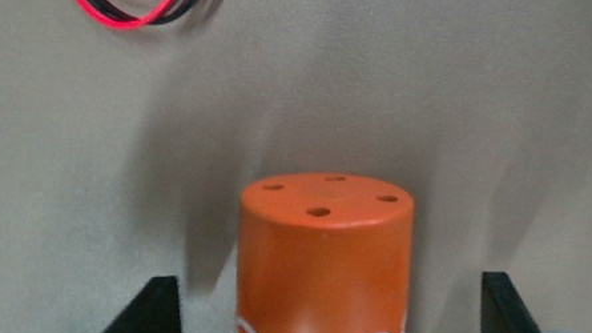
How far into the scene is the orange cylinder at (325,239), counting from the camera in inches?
Approximately 4.6 in.
